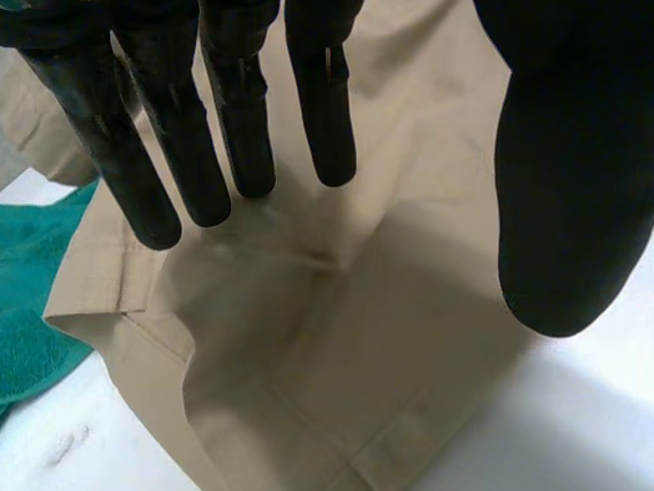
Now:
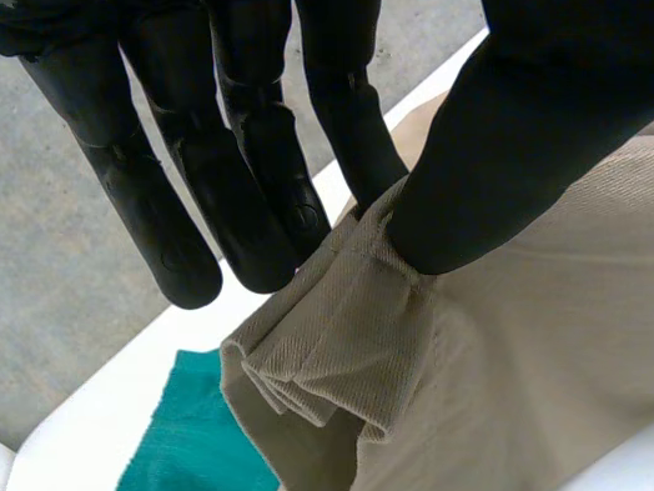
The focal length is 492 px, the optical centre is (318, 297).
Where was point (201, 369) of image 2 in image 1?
[19, 220]
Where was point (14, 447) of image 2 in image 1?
out of view
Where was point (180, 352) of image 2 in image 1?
out of view
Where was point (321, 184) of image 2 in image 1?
hidden
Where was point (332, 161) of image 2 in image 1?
hidden
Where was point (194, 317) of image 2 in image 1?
[31, 189]
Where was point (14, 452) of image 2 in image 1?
out of view
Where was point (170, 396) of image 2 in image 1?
out of view
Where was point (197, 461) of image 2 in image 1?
[0, 293]
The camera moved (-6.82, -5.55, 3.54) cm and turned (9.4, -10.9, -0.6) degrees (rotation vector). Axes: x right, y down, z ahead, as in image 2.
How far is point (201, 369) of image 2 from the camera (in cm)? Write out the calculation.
Same point in image 1: (19, 220)
Lens distortion: small
Without the rotation = (19, 220) rotated by (-9.4, 10.9, 0.6) degrees = (138, 302)
Parallax in y = 302 - 369 = -67 px
Pixels from centre = 302 - 297 = 5 px
Depth = (focal length · move down - pixels from centre · move ahead) / parallax = (492 · (-5.55) - 5 · 3.54) / (-67) = (-2730.6 - 17.7) / (-67) = -2748.3 / (-67) = 41.0 cm
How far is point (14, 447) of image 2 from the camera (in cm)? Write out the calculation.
Same point in image 1: out of view, so can't triangulate
Depth by eye ≈ 66.5 cm
